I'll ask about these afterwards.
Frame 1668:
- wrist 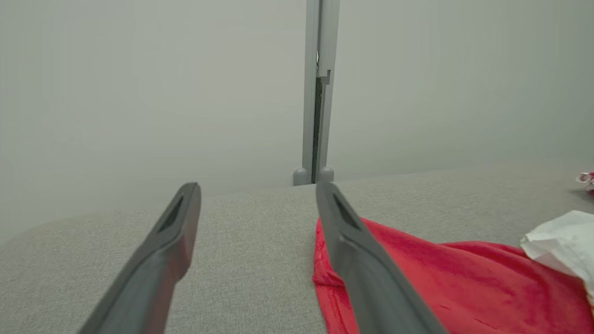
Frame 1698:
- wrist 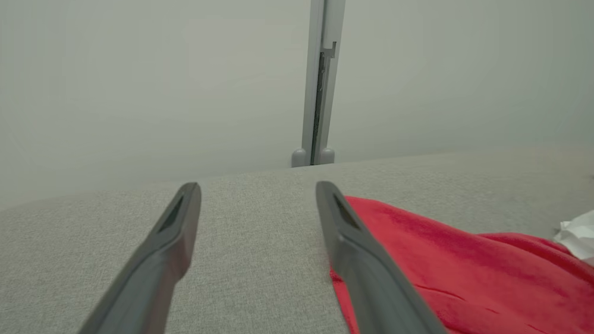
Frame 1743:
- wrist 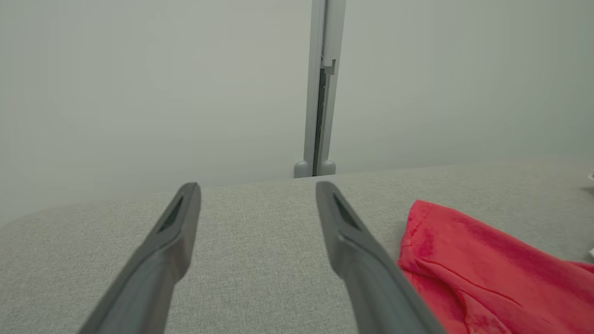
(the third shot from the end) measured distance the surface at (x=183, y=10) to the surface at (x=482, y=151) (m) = 0.919
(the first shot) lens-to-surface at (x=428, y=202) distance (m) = 0.435
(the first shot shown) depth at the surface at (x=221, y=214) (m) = 0.406
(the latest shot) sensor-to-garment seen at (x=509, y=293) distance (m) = 0.243
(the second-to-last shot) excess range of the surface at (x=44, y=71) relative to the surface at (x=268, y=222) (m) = 0.208
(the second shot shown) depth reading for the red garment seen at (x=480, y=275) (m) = 0.242
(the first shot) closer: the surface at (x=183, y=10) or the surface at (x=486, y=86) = surface at (x=183, y=10)
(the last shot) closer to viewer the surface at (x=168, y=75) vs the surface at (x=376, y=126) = surface at (x=168, y=75)
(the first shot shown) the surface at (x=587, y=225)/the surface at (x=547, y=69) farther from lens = surface at (x=547, y=69)
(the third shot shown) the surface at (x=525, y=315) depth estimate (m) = 0.224
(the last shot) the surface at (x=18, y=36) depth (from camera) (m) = 0.507
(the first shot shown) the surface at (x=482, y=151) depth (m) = 0.940
